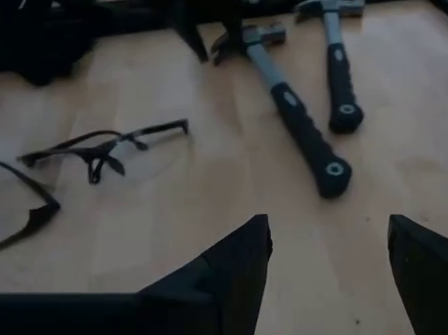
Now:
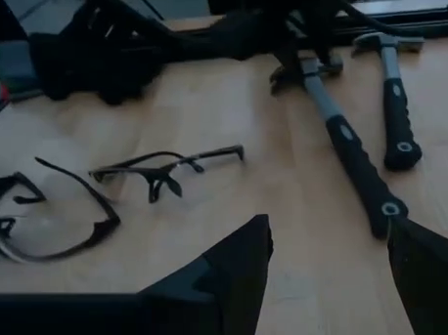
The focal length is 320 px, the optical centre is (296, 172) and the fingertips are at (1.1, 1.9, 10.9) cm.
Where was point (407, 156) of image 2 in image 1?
[350, 118]
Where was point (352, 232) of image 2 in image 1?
[301, 196]
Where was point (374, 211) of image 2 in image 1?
[320, 172]
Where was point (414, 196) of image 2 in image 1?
[357, 156]
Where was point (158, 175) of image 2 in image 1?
[98, 155]
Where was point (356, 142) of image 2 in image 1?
[301, 107]
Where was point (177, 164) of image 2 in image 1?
[117, 142]
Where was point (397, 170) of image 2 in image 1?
[342, 132]
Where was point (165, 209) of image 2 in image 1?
[108, 189]
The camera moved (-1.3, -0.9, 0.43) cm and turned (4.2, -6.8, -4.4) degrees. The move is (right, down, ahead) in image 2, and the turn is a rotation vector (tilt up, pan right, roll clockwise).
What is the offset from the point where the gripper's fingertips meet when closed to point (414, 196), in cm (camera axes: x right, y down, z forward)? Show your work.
Match in image 1: (357, 156)
Lens distortion: small
Without the rotation = (357, 156) rotated by (-4.2, 6.8, 4.4) degrees = (398, 186)
Disparity in x = 398 − 414 = -16 px
Pixels from centre = 398 − 296 = 102 px
Depth = (focal length × move right − pixels from centre × move ahead) ÷ disparity = (320 × (-1.3) − 102 × 0.43) ÷ (-16) = (-416 − 43.86) ÷ (-16) = -459.86 ÷ (-16) = 28.7 cm
Right of the camera = (x − centre x) × depth ÷ focal length = (414 − 296) × 28.7 ÷ 320 = 10.6 cm
Down from the camera = (y − centre y) × depth ÷ focal length = (196 − 172) × 28.7 ÷ 320 = 2.2 cm
From the fingertips = (right, down, depth) − fingertips = (10.6, 2.2, 28.7) − (1.1, 1.9, 10.9) = (9.5, 0.3, 17.8) cm
Between the fingers? no
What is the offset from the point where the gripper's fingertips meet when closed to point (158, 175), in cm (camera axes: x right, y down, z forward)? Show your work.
Match in image 1: (98, 155)
Lens distortion: small, but there's too little parallax to triangulate reliably
Estimated depth ≈ 27.0 cm
Right of the camera = (x − centre x) × depth ÷ focal length = (158 − 296) × 27.0 ÷ 320 = -11.6 cm
Down from the camera = (y − centre y) × depth ÷ focal length = (175 − 172) × 27.0 ÷ 320 = 0.3 cm
From the fingertips = (right, down, depth) − fingertips = (-11.6, 0.3, 27.0) − (1.1, 1.9, 10.9) = (-12.7, -1.6, 16.1) cm
Between the fingers? no
